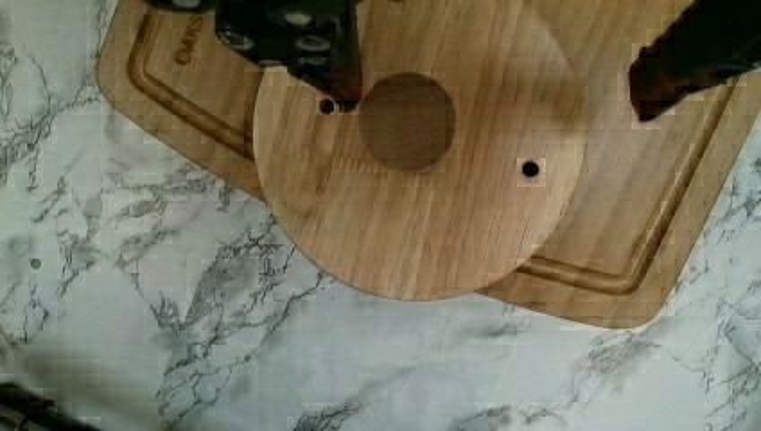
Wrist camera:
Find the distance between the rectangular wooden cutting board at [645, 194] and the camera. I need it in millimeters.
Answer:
approx. 257 millimetres
